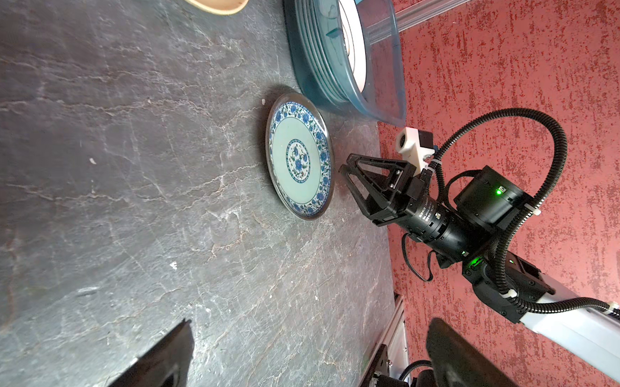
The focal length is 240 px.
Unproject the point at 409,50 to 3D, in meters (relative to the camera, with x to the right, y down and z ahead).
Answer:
(0.276, -0.370, 0.668)

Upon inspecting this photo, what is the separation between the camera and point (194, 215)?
0.192m

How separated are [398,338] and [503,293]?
45.7 centimetres

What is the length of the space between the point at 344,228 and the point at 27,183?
369mm

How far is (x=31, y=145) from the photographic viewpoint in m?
0.122

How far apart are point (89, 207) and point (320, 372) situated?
0.320 metres

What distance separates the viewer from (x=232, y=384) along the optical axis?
20.7 centimetres

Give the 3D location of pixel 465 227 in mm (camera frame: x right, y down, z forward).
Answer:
(204, 42, 311)

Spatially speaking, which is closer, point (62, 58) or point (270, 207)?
point (62, 58)

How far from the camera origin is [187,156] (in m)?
0.191

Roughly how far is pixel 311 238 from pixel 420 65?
1.923 feet

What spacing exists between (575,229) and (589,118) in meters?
0.219

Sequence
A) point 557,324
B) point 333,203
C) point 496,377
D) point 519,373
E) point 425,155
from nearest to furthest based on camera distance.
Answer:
point 496,377
point 557,324
point 425,155
point 333,203
point 519,373

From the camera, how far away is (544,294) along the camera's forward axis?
0.869 ft

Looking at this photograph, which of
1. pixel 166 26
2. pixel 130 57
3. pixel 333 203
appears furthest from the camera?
pixel 333 203

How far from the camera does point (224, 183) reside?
8.63 inches

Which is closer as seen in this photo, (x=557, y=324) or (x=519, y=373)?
(x=557, y=324)

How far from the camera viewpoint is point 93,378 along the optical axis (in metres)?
0.133

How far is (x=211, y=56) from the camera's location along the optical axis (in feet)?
0.719

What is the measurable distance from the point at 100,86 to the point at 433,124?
0.691 m

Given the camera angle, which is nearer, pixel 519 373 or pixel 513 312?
pixel 513 312

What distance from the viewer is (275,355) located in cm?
25.4

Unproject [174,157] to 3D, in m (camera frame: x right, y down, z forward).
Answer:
(-0.103, -0.025, 0.183)
